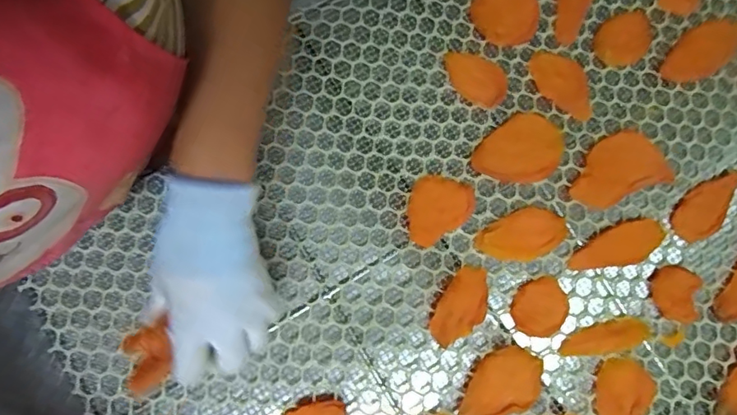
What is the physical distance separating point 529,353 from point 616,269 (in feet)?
0.391

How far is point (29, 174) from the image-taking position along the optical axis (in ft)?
0.840

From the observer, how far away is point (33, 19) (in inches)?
7.95

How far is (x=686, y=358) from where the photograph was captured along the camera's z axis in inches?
19.38

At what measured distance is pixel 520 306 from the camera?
0.494 m

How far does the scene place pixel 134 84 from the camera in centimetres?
26.0

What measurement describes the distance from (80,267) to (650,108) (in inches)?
22.86

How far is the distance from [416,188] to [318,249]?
11.2 centimetres

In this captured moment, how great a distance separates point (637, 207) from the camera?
0.516 metres

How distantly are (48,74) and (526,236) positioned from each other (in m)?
0.404

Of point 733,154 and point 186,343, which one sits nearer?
point 186,343

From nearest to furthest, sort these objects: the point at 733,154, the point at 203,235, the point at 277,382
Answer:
the point at 203,235 → the point at 277,382 → the point at 733,154

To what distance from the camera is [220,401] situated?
0.471 metres

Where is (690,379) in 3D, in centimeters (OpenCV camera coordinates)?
(30.3, 16.1, 48.9)

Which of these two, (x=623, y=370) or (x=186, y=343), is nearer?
(x=186, y=343)

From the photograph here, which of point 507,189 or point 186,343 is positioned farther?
point 507,189

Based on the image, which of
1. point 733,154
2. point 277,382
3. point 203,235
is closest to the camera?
point 203,235

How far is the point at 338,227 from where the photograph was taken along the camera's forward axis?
0.500 m

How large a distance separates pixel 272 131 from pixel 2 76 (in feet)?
0.991

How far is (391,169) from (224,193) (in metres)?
0.204

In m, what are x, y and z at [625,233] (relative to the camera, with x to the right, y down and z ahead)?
(0.250, 0.025, 0.504)

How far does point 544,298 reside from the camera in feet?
1.611

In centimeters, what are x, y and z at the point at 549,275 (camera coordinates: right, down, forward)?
(17.5, 6.6, 50.2)
